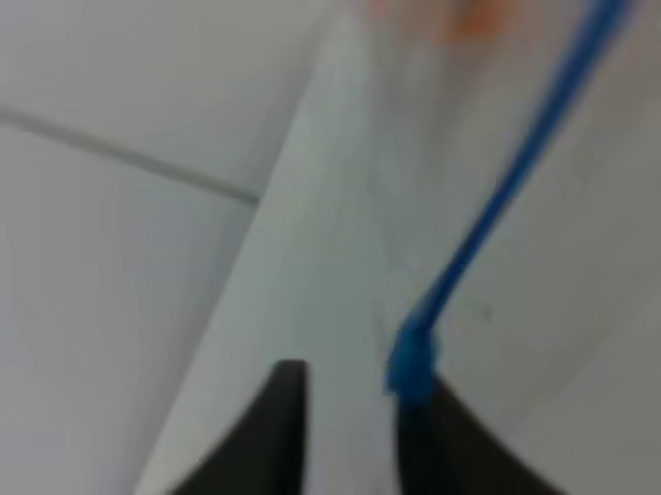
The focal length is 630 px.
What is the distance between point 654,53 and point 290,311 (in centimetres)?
22.3

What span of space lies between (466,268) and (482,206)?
0.076 ft

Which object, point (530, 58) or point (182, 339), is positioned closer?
point (530, 58)

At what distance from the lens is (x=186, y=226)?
1.410 feet

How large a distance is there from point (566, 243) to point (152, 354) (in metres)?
0.344

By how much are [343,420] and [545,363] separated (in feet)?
0.379

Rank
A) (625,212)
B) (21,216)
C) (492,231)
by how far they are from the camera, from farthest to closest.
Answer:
(21,216), (492,231), (625,212)

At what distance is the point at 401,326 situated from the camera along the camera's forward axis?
9.79 inches

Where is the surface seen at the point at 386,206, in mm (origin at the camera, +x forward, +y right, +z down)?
(282, 26, -17)

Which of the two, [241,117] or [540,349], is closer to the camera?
[540,349]

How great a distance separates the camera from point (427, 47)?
0.283m

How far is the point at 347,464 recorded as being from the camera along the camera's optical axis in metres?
0.257

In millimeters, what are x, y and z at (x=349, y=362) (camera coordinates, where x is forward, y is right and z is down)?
(276, 9, 52)

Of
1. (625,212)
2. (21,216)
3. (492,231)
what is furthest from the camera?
(21,216)

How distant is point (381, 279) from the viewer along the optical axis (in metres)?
0.271

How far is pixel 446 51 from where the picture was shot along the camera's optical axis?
26.8cm

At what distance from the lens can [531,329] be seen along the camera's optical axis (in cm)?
18.4

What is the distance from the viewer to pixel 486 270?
0.207m

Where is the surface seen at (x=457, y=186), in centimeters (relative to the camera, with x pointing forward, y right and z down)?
(24.0, 4.9, -2.2)

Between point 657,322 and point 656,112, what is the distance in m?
0.055

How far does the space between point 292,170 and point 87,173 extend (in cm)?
13.0

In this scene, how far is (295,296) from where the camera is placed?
343 millimetres

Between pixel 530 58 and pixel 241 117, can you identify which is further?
pixel 241 117
